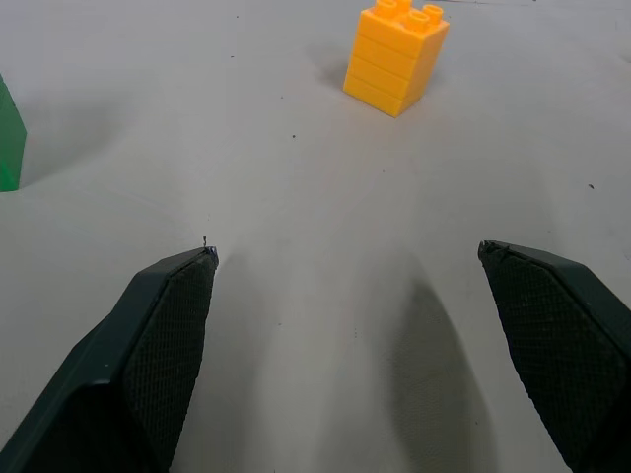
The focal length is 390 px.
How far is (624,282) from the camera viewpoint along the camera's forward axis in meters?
0.131

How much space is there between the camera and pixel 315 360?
0.318ft

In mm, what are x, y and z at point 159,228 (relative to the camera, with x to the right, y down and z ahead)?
(-46, -3, 115)

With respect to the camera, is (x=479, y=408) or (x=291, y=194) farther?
(x=291, y=194)

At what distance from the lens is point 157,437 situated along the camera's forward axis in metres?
0.063

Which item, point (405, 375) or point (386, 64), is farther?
point (386, 64)

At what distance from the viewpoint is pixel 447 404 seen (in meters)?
0.094

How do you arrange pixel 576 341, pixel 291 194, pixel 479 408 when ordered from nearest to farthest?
pixel 576 341 → pixel 479 408 → pixel 291 194

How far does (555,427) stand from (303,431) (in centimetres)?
5.0

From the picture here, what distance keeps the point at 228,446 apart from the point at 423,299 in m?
0.064

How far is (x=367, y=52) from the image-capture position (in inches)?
6.39

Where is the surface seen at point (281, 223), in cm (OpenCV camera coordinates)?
(-1.1, -0.5, 12.4)

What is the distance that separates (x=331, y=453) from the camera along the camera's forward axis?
0.085 m

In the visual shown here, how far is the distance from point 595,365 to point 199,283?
7.5cm

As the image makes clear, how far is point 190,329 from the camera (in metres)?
0.080

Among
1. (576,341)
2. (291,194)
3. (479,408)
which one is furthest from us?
(291,194)

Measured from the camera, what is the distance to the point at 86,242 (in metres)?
0.109

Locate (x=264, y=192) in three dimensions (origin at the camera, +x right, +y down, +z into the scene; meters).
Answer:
(-0.017, -0.015, 0.131)

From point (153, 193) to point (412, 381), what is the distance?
9.5 centimetres

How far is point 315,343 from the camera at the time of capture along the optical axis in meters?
0.100

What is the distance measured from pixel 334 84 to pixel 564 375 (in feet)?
0.520

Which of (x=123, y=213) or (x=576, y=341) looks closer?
(x=576, y=341)
